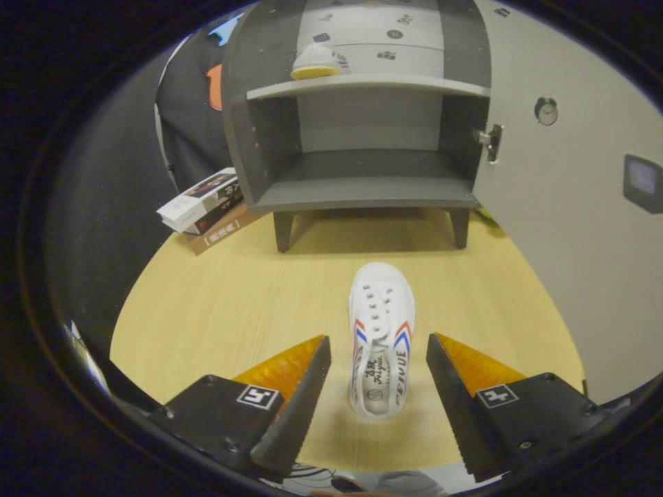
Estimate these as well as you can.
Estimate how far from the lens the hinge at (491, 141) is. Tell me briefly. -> From the lens, the hinge at (491, 141) is about 7.9 inches away.
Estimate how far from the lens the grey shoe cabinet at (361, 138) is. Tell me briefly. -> From the lens, the grey shoe cabinet at (361, 138) is about 19.1 inches away.
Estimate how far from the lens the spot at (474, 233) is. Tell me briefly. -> From the lens, the spot at (474, 233) is about 15.3 inches away.
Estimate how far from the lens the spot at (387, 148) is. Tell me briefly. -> From the lens, the spot at (387, 148) is about 19.4 inches away.
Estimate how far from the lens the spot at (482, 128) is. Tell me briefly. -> From the lens, the spot at (482, 128) is about 9.2 inches away.
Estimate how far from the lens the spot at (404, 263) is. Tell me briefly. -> From the lens, the spot at (404, 263) is about 13.8 inches away.
